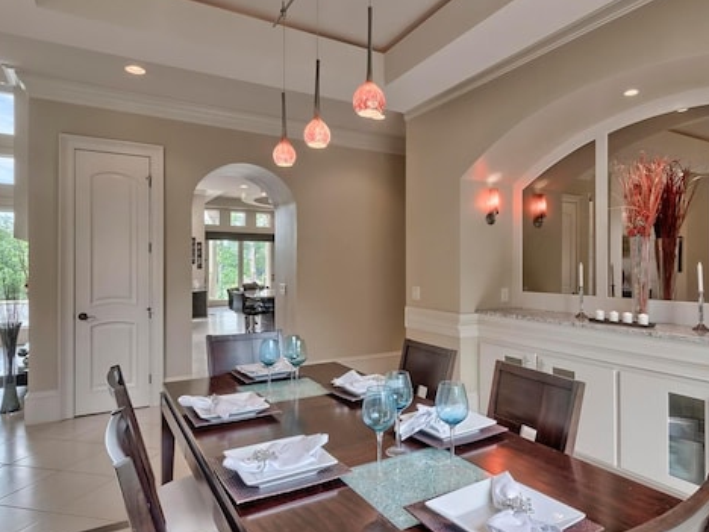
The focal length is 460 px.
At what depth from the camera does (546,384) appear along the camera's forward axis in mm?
1729

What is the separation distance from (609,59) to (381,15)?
1498mm

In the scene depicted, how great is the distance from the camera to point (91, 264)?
14.6ft

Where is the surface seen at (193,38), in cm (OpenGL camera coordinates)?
(-100, 144, -301)

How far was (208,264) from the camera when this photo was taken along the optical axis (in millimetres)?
13768

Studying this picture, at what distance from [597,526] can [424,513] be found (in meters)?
0.40

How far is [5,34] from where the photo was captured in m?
3.29

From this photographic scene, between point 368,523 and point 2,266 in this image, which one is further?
point 2,266

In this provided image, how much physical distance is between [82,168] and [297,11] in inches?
101

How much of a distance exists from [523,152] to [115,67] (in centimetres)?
330

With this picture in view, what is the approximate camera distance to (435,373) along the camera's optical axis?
2.33 meters

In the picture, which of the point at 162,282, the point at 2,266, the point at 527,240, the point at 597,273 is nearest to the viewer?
the point at 597,273

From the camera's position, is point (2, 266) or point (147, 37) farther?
point (2, 266)

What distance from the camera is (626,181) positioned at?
3008mm

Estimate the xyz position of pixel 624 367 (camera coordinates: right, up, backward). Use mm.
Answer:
(1650, -619, -2663)

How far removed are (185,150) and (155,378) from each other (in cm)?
223

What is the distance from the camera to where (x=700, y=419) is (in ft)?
7.49

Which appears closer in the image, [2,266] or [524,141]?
[524,141]

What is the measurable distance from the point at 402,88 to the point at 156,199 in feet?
8.57

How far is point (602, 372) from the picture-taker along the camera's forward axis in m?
2.79

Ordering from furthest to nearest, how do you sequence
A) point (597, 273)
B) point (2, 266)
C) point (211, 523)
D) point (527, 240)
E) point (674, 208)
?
point (2, 266)
point (527, 240)
point (597, 273)
point (674, 208)
point (211, 523)

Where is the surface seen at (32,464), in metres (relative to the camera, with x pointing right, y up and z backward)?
(-2.22, -1.38, -3.48)

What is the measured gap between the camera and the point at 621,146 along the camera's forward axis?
10.5 ft
